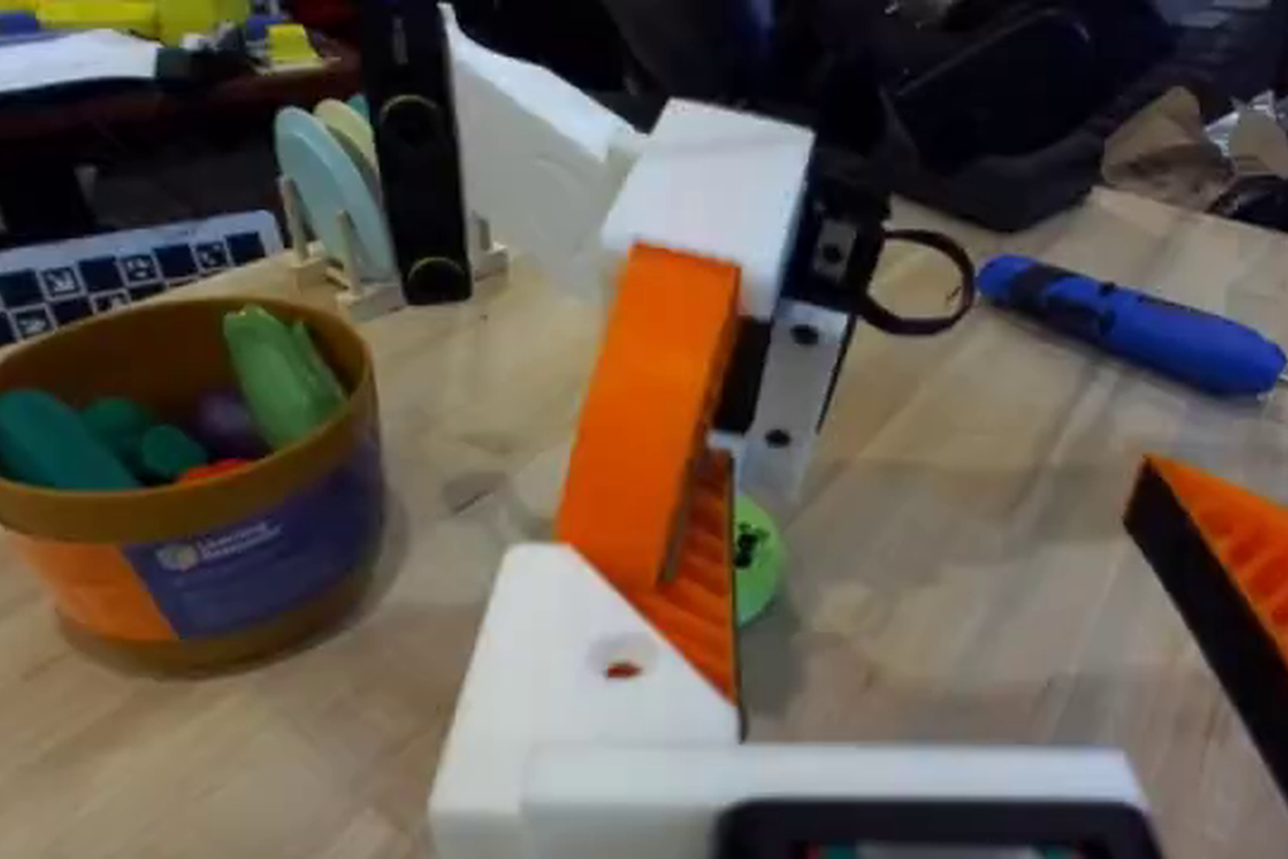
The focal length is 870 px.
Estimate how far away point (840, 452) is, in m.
0.487
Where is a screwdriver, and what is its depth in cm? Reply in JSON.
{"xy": [1162, 335], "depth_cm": 56.3}
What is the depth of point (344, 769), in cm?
30.9
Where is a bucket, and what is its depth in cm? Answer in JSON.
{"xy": [199, 571], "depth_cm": 29.9}
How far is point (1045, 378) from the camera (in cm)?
57.2
